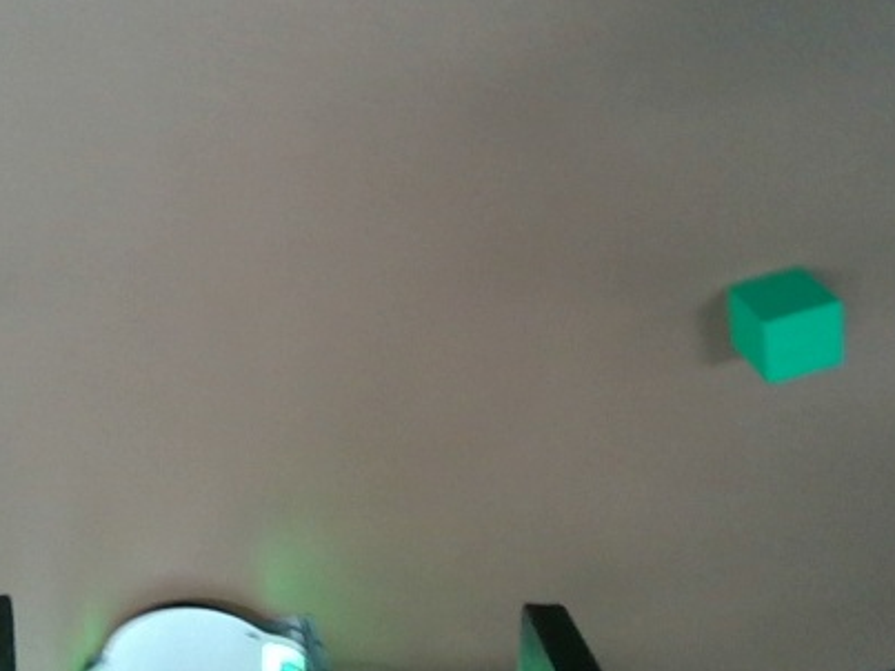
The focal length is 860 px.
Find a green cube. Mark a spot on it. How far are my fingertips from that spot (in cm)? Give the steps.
Where the fingertips would meet: at (268, 650), depth ≈ 16.4 cm
Green cube: at (787, 321), depth ≈ 53.1 cm
Ahead = object depth - fingertip depth = 53.1 - 16.4 = 36.7 cm
Right of the fingertips ≈ 29.9 cm
Down from the fingertips ≈ -6.5 cm
Distance = √(ahead² + right² + down²) = √(36.7² + 29.9² + (-6.5)²) = 47.8 cm
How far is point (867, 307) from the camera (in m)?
0.586
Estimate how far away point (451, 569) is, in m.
0.692
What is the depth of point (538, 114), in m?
0.506
